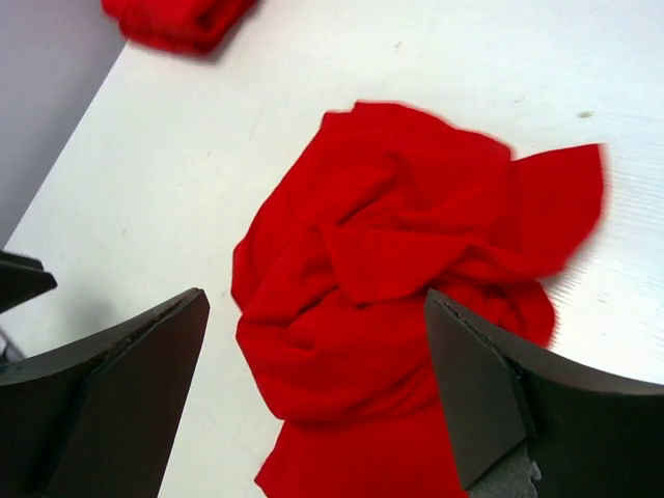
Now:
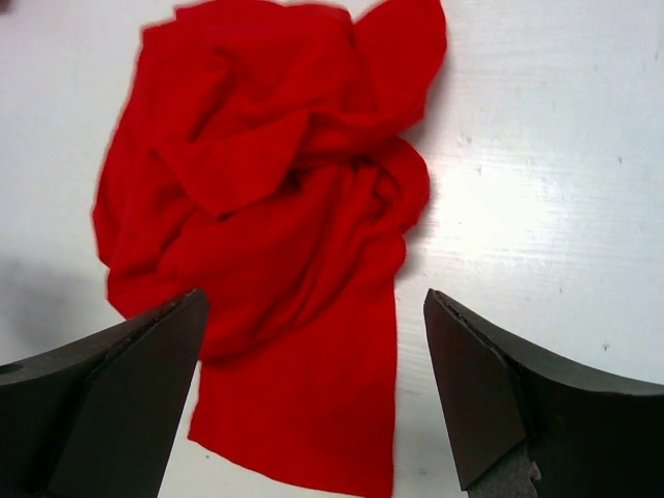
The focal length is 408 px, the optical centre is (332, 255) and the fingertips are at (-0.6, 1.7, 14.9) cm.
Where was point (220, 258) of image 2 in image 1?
[350, 342]
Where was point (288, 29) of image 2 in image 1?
[458, 155]
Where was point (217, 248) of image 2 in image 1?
[350, 332]
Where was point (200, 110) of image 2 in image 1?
[358, 199]
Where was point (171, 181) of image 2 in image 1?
[321, 255]
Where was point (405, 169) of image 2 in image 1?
[533, 311]
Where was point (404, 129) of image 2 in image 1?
[542, 275]
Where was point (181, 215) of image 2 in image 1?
[322, 288]
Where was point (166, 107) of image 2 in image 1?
[327, 186]
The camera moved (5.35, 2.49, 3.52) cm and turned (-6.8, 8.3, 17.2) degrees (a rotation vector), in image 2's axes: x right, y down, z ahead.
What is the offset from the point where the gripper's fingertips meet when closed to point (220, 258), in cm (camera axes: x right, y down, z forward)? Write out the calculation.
Same point in image 1: (350, 342)
Lens distortion: small
Corrected for the turn = (350, 342) rotated by (6.8, -8.3, -17.2) degrees = (309, 293)
Parallax in x = 309 - 220 = 89 px
Pixels from centre = 309 - 332 = -23 px
Depth = (focal length · move right - pixels from centre · move ahead) / parallax = (408 · 5.35 - (-23) · 3.52) / 89 = (2182.8 - (-80.96)) / 89 = 2263.76 / 89 = 25.4 cm
Right of the camera = (x - centre x) · depth / focal length = (220 - 332) · 25.4 / 408 = -7.0 cm
Down from the camera = (y - centre y) · depth / focal length = (258 - 255) · 25.4 / 408 = 0.2 cm
Offset = (right, down, depth) - fingertips = (-7.0, 0.2, 25.4) - (-0.6, 1.7, 14.9) = (-6.4, -1.5, 10.5) cm
Between the fingers? no
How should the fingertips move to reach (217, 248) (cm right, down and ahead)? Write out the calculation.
Same point in image 1: (350, 332)
Lens distortion: small
Corrected for the turn = (350, 332) rotated by (6.8, -8.3, -17.2) degrees = (306, 284)
Parallax in x = 306 - 217 = 89 px
Pixels from centre = 306 - 332 = -26 px
Depth = (focal length · move right - pixels from centre · move ahead) / parallax = (408 · 5.35 - (-26) · 3.52) / 89 = (2182.8 - (-91.52)) / 89 = 2274.32 / 89 = 25.6 cm
Right of the camera = (x - centre x) · depth / focal length = (217 - 332) · 25.6 / 408 = -7.2 cm
Down from the camera = (y - centre y) · depth / focal length = (248 - 255) · 25.6 / 408 = -0.4 cm
Offset = (right, down, depth) - fingertips = (-7.2, -0.4, 25.6) - (-0.6, 1.7, 14.9) = (-6.6, -2.1, 10.7) cm
Between the fingers? no
